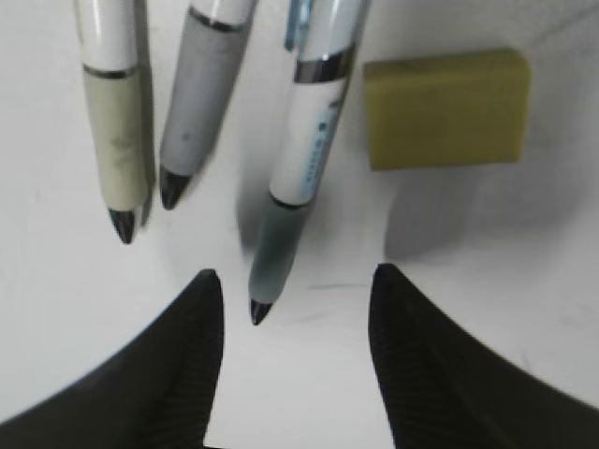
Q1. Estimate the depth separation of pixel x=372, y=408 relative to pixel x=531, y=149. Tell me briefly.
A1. Around 3.1 inches deeper.

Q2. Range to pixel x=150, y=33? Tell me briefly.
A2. Looks like 4.0 inches.

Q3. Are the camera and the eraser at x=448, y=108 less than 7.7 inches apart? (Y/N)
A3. Y

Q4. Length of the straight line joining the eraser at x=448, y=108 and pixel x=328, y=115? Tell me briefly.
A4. Estimated: 1.0 inches.

